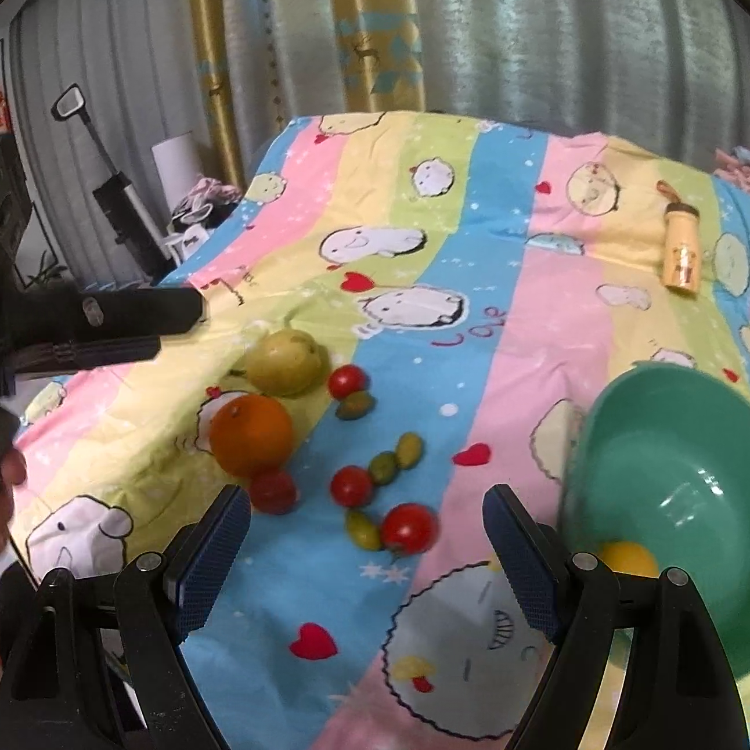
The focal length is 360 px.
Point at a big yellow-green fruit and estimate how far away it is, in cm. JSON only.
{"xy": [285, 363], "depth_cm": 28.7}
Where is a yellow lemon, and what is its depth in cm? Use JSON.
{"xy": [627, 557], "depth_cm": 13.5}
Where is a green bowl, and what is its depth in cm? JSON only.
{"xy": [646, 478], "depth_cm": 20.1}
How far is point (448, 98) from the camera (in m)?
0.71
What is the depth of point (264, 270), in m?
0.49
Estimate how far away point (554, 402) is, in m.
0.24
